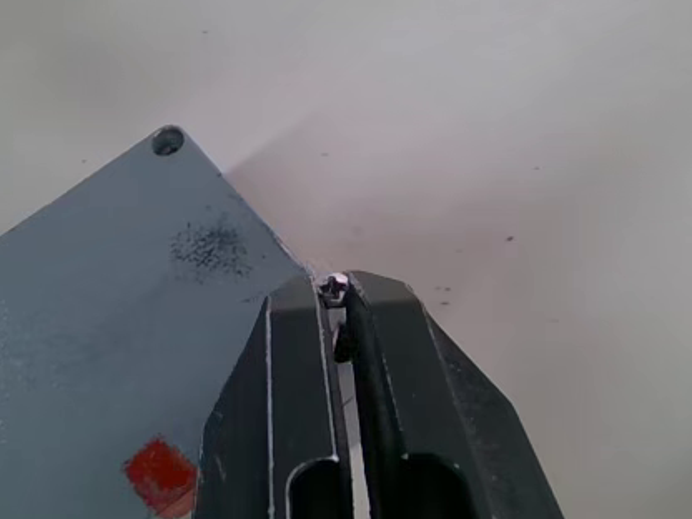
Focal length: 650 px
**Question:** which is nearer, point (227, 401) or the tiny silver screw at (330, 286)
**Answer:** point (227, 401)

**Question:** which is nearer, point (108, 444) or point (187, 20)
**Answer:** point (108, 444)

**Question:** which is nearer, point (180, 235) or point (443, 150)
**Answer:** point (180, 235)

